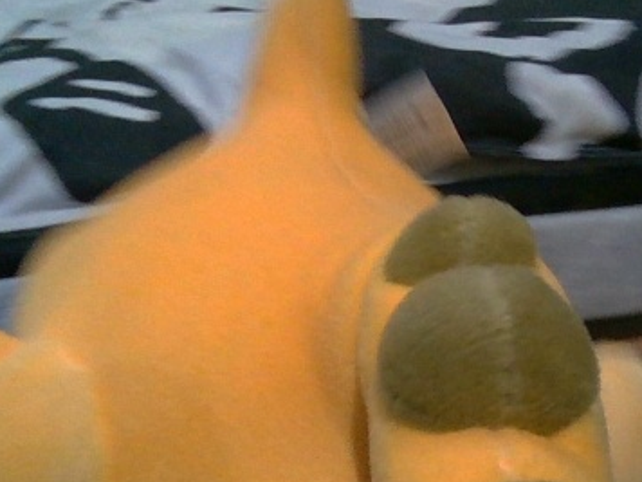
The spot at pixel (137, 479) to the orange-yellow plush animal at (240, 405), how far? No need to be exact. Roughly 20 millimetres.
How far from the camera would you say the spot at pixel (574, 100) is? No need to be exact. Roughly 297 millimetres.
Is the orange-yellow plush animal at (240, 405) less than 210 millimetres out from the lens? Yes.
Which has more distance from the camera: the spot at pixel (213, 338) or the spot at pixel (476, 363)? The spot at pixel (213, 338).
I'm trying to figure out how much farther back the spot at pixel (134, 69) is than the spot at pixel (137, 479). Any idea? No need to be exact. Roughly 226 millimetres.
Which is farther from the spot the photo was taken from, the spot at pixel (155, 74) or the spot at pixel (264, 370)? The spot at pixel (155, 74).
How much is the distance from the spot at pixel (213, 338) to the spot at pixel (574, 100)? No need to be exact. Roughly 229 millimetres.
